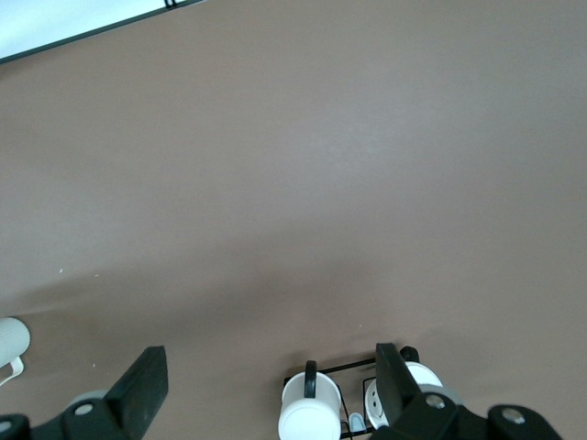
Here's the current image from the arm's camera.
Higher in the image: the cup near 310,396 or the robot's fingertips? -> the robot's fingertips
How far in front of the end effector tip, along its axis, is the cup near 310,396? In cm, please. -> 31.4 centimetres
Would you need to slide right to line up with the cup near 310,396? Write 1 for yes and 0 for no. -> 1
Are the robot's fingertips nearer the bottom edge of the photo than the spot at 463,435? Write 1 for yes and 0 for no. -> 0
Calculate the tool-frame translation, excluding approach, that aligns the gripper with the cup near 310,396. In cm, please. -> right 3.5 centimetres and down 22.7 centimetres
